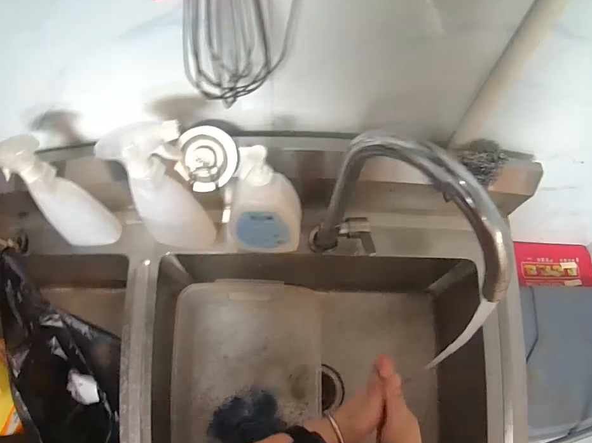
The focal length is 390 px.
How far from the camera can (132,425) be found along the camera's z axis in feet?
1.55

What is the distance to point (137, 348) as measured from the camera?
51.8 centimetres

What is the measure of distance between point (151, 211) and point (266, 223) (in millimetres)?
159

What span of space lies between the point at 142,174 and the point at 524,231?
0.82 metres

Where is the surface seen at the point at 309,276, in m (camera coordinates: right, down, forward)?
(0.024, 0.100, 0.715)

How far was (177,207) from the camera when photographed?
1.686 ft

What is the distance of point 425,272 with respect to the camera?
73.5 centimetres

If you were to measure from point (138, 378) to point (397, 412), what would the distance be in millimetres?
363

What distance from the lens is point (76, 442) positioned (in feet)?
1.99

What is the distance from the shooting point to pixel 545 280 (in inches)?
33.17

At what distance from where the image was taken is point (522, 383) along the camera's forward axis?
490 millimetres

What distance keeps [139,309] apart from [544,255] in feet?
3.15

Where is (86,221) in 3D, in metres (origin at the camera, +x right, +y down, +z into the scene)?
(-0.303, -0.011, 0.510)

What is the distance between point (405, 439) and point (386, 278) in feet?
1.29

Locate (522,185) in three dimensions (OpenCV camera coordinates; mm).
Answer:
(325, -64, 500)

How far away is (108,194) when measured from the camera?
22.97 inches

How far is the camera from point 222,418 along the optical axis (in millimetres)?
656
